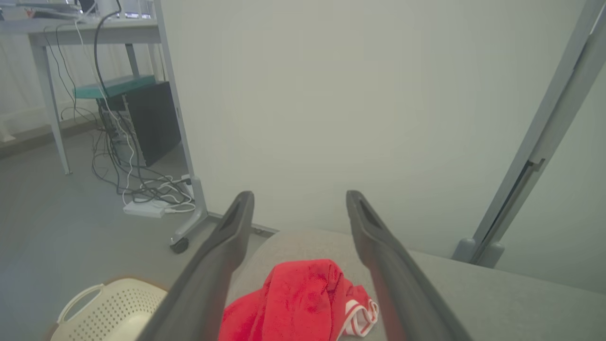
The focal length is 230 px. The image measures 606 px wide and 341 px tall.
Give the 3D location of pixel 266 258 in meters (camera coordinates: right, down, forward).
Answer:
(-0.069, 0.147, 0.440)

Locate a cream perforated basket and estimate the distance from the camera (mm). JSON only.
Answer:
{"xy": [106, 309], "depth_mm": 606}

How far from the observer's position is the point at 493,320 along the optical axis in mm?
317

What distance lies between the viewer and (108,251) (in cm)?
88.7

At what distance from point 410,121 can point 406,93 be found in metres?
0.068

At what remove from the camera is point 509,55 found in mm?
444

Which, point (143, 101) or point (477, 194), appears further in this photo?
point (143, 101)

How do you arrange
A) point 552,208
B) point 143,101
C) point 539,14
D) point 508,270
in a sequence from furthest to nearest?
point 143,101 > point 508,270 > point 552,208 > point 539,14

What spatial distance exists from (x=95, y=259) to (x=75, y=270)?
6.6 centimetres

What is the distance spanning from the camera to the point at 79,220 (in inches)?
40.75

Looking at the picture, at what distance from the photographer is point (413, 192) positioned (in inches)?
25.58

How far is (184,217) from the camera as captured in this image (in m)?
1.077

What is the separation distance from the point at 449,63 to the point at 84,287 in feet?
4.109

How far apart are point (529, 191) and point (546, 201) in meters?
0.051

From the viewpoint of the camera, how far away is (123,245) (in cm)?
91.7

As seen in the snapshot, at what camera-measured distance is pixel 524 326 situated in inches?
12.14

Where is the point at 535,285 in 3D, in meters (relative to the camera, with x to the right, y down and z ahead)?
(0.403, 0.181, 0.379)

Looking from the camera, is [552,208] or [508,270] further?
[508,270]
